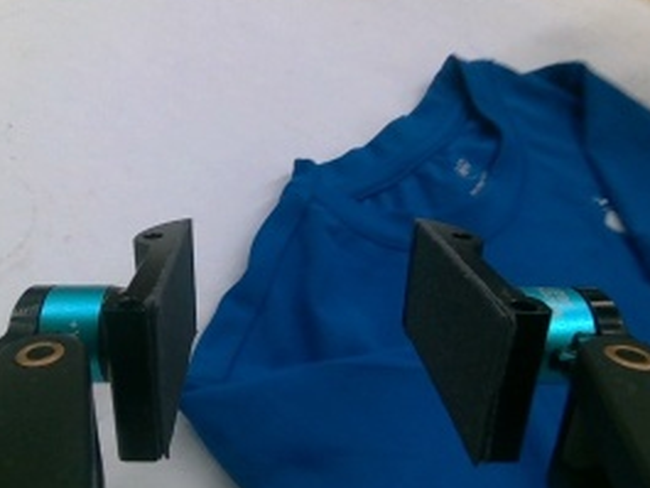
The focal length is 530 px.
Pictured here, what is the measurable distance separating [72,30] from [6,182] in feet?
0.330

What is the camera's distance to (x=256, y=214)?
0.200 meters

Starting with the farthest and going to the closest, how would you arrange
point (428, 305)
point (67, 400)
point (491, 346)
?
point (428, 305)
point (491, 346)
point (67, 400)

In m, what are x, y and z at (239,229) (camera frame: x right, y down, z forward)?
(-0.032, -0.005, 0.193)

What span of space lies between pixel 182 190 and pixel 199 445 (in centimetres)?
9.6

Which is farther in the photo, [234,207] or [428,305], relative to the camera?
[234,207]

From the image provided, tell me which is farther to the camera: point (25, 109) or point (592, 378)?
point (25, 109)

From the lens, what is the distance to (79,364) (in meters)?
0.065

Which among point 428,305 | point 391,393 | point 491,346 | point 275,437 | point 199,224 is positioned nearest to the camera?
point 491,346

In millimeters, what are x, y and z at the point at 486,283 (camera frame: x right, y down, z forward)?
(25, 6, 87)

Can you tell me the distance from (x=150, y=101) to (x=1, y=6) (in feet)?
0.312

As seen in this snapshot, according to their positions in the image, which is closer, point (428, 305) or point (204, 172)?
point (428, 305)

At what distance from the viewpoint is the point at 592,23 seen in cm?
38.7

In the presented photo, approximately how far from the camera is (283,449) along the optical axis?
0.452ft

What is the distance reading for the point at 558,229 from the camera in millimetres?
236

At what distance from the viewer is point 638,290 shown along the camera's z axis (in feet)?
0.747

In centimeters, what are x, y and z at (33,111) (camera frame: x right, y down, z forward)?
(-11.7, -5.3, 20.1)

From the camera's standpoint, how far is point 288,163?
0.222 m

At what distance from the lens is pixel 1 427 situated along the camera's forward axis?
0.177ft

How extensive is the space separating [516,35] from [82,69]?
0.259 m

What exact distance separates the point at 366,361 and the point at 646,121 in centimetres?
22.4

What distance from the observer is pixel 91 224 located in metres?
0.176

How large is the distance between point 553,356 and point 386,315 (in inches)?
3.97
